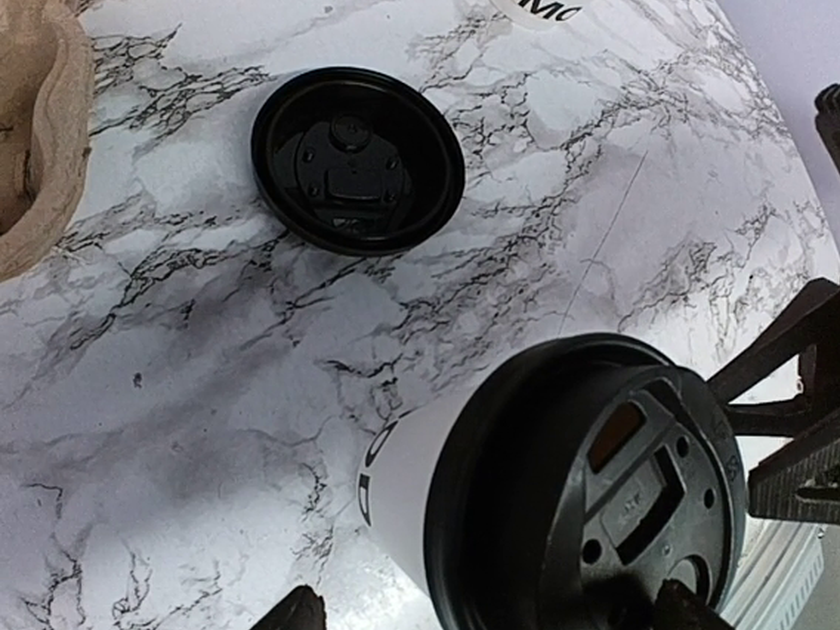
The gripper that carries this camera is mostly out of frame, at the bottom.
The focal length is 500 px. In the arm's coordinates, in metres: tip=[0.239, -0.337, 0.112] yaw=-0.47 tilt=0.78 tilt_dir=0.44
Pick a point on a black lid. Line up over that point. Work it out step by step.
Black lid: at (357, 157)
Where the gripper would land: (487, 612)
Offset right in the picture: about -0.002 m
Offset up in the picture: about 0.156 m
Picture right, in the arm's axes = (cos(yaw), sin(yaw)) = (cos(-0.47), sin(-0.47)) = (0.892, -0.453)
Picture up, in the arm's axes = (-sin(yaw), cos(yaw)) = (0.453, 0.892)
Move = offset right * picture right + offset up * picture up = -0.002 * (0.892, -0.453) + 0.156 * (0.453, 0.892) = (0.069, 0.140) m
Target = tip + move = (0.239, -0.337) + (0.069, 0.140) = (0.308, -0.197) m
Length of the move = sqrt(0.069^2 + 0.140^2) = 0.156 m
Lined up already (within 0.02 m)? 0.156 >= 0.02, so no
